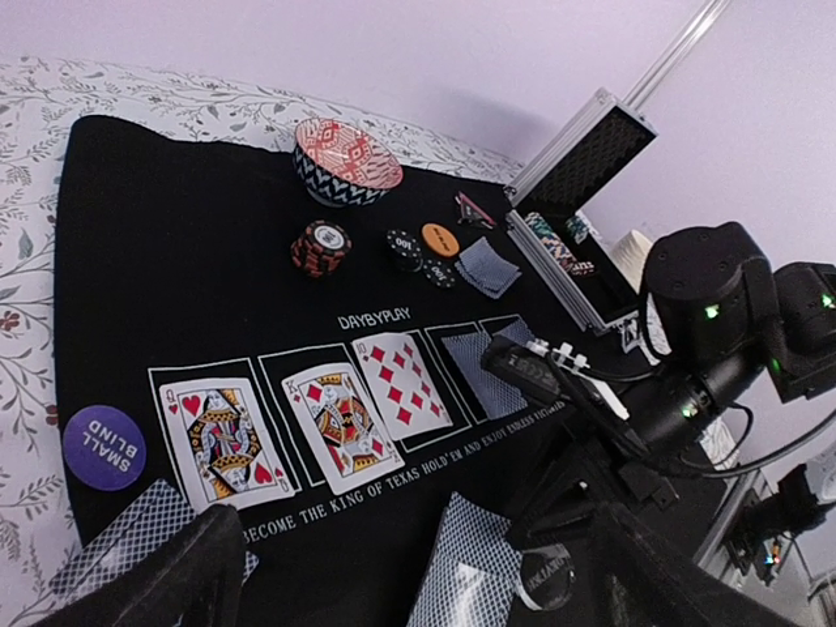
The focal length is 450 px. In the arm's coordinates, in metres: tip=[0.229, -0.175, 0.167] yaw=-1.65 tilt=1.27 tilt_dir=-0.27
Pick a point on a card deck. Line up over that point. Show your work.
Card deck: at (227, 460)
Going straight down, the gripper lands at: (260, 591)
Offset right in the picture ~ -0.031 m
Offset up in the picture ~ 0.067 m
Picture right, in the arm's axes = (cos(yaw), sin(yaw)) = (cos(-1.65), sin(-1.65)) = (-0.079, -0.997)
Picture up, in the arm's axes = (-sin(yaw), cos(yaw)) = (0.997, -0.079)
Move = offset right * picture right + offset up * picture up = -0.031 * (-0.079, -0.997) + 0.067 * (0.997, -0.079) = (0.069, 0.026) m
New position = tip + move = (0.229, -0.175) + (0.069, 0.026) = (0.298, -0.149) m
Distance to move = sqrt(0.069**2 + 0.026**2) = 0.074 m
Lined up to begin with (within 0.02 m)? 0.074 >= 0.02, so no
